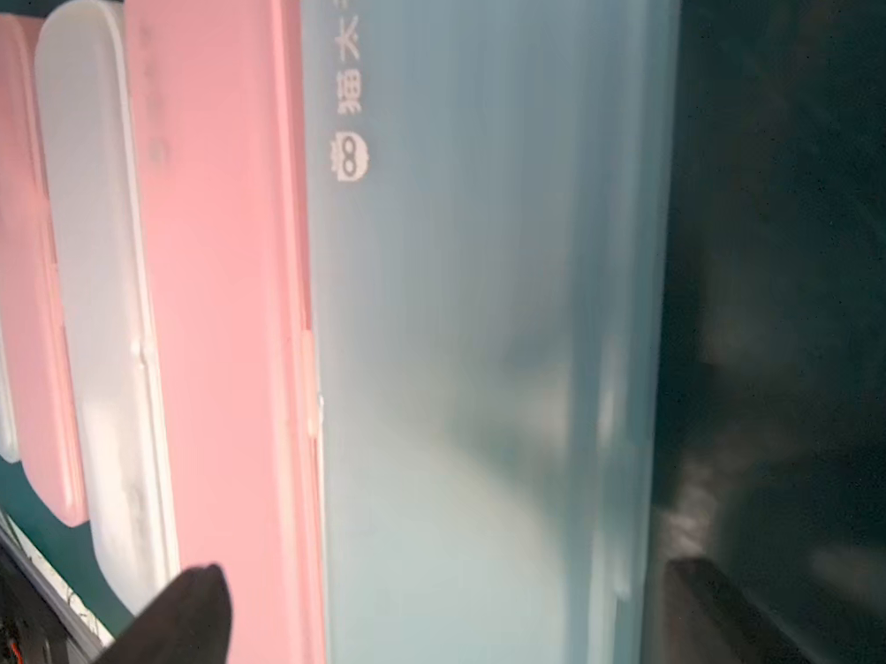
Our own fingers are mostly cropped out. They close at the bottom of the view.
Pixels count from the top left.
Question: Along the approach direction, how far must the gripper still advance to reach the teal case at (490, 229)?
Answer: Approximately 1.2 in.

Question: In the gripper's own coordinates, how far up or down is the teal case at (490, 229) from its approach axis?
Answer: 1.9 in up.

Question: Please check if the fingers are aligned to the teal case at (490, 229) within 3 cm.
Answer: no

